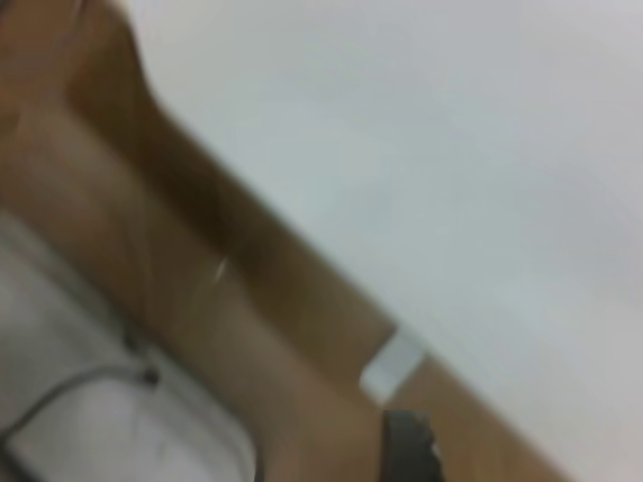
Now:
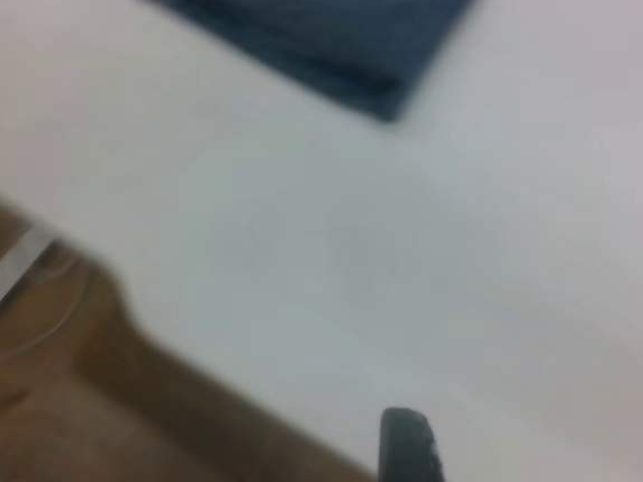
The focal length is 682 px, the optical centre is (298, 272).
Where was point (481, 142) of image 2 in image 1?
out of view
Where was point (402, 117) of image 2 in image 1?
out of view
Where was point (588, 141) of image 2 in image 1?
out of view
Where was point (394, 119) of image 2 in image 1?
out of view
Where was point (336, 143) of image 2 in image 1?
out of view
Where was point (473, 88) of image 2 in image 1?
out of view
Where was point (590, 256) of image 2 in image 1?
out of view
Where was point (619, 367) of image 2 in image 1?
out of view
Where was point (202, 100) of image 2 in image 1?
out of view
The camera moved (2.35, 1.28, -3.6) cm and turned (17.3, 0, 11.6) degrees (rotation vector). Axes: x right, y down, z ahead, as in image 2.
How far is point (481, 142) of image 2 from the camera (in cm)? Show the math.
Match in image 1: out of view, so can't triangulate
Depth ≈ 46.9 cm
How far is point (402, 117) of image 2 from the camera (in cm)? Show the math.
Match in image 1: out of view, so can't triangulate
Depth ≈ 48.1 cm
